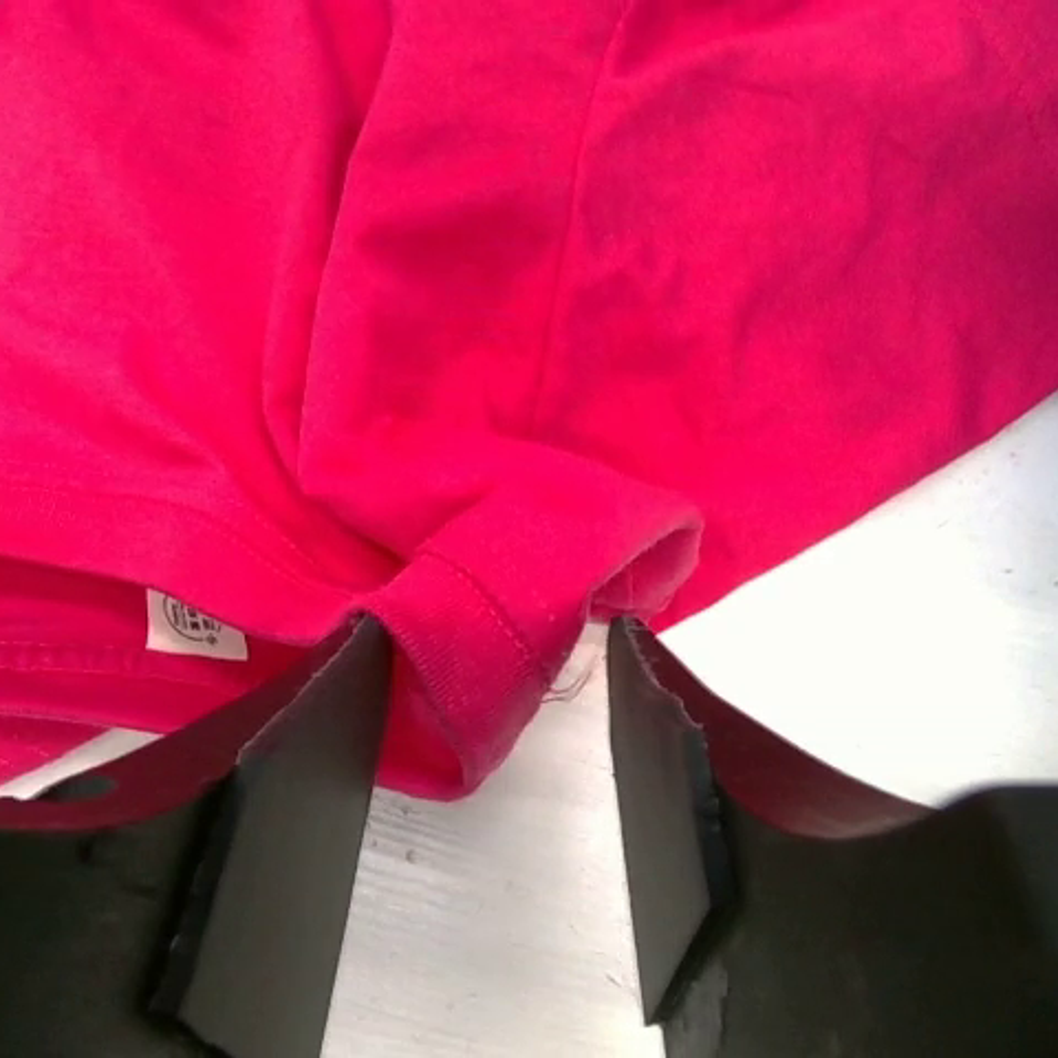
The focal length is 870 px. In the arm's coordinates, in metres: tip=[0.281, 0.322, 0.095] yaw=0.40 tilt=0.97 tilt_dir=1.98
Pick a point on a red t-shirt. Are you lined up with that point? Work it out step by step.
Red t-shirt: at (486, 325)
Spot straight below the gripper: (497, 638)
Offset right in the image ≈ -0.006 m
Offset up in the image ≈ 0.073 m
Image right, in the arm's axes = (cos(yaw), sin(yaw)) = (cos(0.40), sin(0.40)) = (0.921, 0.389)
Image up, in the arm's axes = (-sin(yaw), cos(yaw)) = (-0.389, 0.921)
Move = offset right × image right + offset up × image up = -0.006 × (0.921, 0.389) + 0.073 × (-0.389, 0.921) = (-0.034, 0.065) m
New position = tip + move = (0.281, 0.322) + (-0.034, 0.065) = (0.247, 0.387) m
Distance to move = √((-0.034)² + 0.065²) = 0.073 m
Lined up (within 0.02 m)? 0.073 ≥ 0.02, so no
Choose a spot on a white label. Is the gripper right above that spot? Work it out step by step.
White label: at (177, 629)
Spot straight below the gripper: (497, 638)
Offset right in the image ≈ -0.079 m
Offset up in the image ≈ 0.001 m
Image right, in the arm's axes = (cos(yaw), sin(yaw)) = (cos(0.40), sin(0.40)) = (0.921, 0.389)
Image up, in the arm's axes = (-sin(yaw), cos(yaw)) = (-0.389, 0.921)
Move = offset right × image right + offset up × image up = -0.079 × (0.921, 0.389) + 0.001 × (-0.389, 0.921) = (-0.073, -0.030) m
New position = tip + move = (0.281, 0.322) + (-0.073, -0.030) = (0.208, 0.292) m
Distance to move = √((-0.073)² + (-0.030)²) = 0.079 m
Lined up (within 0.02 m)? 0.079 ≥ 0.02, so no
